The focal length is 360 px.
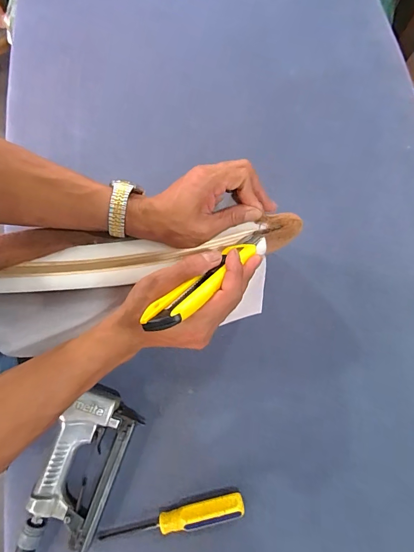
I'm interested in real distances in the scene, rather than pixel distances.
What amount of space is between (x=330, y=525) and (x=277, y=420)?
0.150 metres

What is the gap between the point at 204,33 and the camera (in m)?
0.703

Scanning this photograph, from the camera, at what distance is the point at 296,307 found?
22.27 inches

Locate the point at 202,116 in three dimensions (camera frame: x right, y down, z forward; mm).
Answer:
(-8, -306, 681)

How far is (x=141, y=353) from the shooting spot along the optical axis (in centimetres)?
54.1

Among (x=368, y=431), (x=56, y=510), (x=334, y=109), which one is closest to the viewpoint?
(x=56, y=510)

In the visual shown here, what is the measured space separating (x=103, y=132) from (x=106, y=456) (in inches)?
22.23

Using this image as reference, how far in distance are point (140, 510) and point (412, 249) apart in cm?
57.8

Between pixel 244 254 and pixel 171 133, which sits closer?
pixel 244 254

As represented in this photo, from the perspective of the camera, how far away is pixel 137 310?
32.4 centimetres

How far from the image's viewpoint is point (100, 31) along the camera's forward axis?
72.6 cm

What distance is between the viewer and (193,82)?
690 millimetres

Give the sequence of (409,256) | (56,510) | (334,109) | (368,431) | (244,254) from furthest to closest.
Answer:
(334,109), (409,256), (368,431), (56,510), (244,254)

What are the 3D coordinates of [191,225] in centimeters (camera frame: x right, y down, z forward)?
(-1.6, -5.0, 34.7)

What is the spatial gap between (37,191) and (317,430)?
1.588 ft

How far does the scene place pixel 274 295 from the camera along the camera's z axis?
0.568 meters

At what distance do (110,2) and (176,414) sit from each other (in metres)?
0.810

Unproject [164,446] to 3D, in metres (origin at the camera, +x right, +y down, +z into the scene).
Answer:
(-0.062, 0.251, 0.523)

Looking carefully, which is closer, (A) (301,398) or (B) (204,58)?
(A) (301,398)

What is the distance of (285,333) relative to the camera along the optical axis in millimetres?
557

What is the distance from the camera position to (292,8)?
2.326ft

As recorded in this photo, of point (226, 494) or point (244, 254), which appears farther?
point (226, 494)

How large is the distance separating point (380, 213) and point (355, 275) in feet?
0.389
